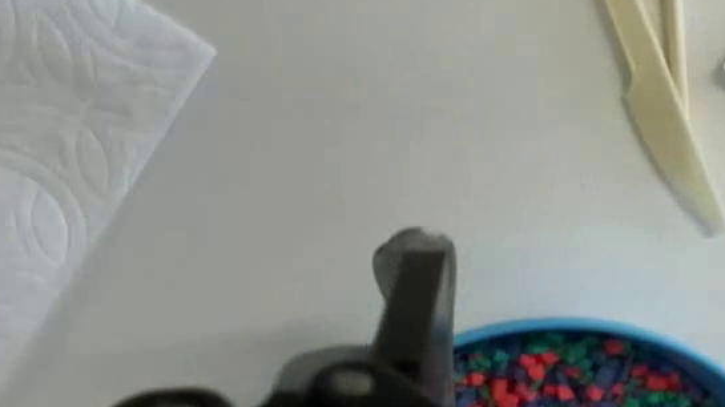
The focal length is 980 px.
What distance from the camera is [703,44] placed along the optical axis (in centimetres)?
31.8

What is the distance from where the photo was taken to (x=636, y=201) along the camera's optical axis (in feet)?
1.108

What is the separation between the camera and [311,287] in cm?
35.5

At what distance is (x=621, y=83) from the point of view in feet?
1.067

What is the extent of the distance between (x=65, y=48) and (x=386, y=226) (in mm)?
118

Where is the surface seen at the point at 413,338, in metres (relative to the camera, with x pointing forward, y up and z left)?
(0.129, -0.018, -0.007)

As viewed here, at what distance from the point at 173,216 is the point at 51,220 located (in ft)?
0.130

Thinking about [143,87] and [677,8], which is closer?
[677,8]

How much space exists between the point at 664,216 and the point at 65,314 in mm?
213

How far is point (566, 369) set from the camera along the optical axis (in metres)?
0.315

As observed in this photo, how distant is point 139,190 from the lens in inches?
13.68

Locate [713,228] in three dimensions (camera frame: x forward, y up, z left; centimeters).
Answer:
(33.6, -0.9, -12.6)

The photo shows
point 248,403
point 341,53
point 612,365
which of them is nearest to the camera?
point 612,365

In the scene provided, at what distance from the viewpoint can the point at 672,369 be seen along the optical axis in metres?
0.309

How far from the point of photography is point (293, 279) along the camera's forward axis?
0.354 metres

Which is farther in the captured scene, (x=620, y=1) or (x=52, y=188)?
(x=52, y=188)
